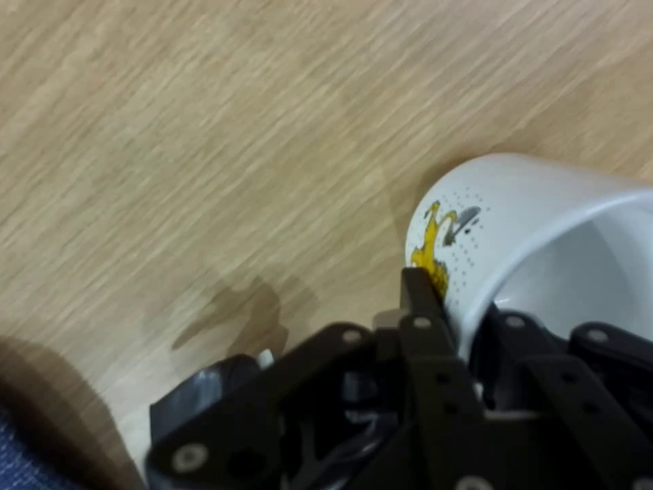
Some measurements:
How far does the mug @ (x=520, y=197) lie from the point of view of this shot? Report lengths in millimetres.
142 mm
Looking at this photo, is the point at (x=310, y=28) farther from the camera than the point at (x=615, y=187)? True or false?
true
Please verify whether the lens is less than 90 mm from the point at (x=207, y=141). True or false?
false
What is the distance between the camera and the point at (x=234, y=253)? Report lengths in millimetres.
209 mm
